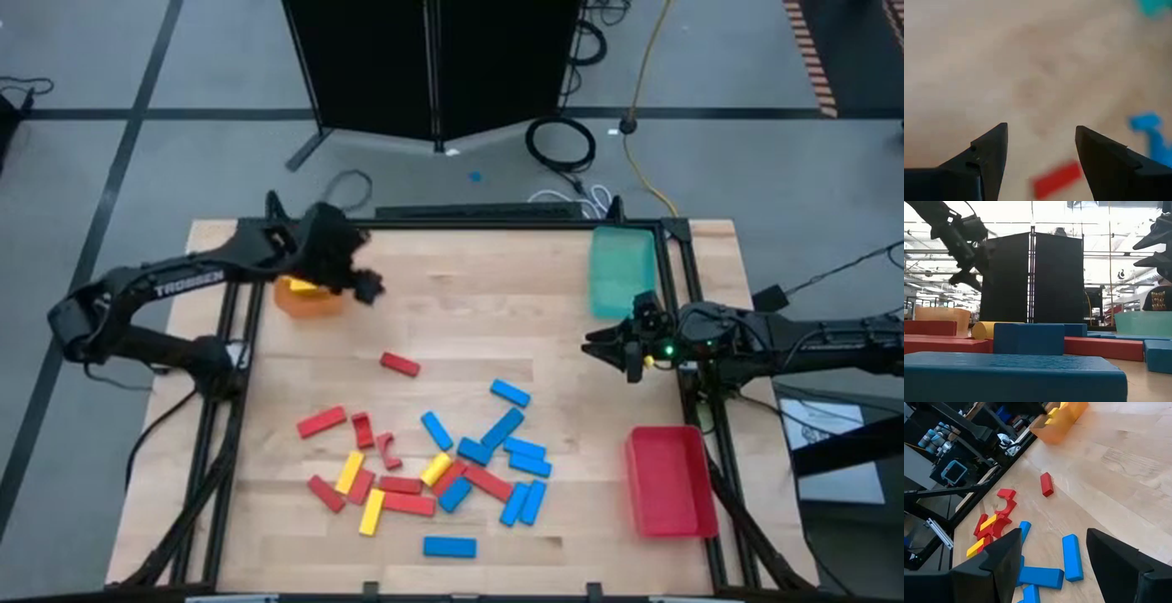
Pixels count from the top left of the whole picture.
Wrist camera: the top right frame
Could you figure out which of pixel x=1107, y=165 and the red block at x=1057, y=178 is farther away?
The farther one is the red block at x=1057, y=178.
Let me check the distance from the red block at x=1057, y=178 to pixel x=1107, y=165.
Roughly 198mm.
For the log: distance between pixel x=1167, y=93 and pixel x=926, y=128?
About 478mm, straight-line.
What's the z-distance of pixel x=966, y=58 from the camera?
214mm, roughly.
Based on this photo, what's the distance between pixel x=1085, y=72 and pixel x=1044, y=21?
Around 104mm, point to point.
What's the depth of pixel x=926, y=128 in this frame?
Somewhere near 184mm.
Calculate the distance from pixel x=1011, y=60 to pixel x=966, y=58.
I'd say 58mm.
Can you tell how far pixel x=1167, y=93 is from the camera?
I'd say 422mm.
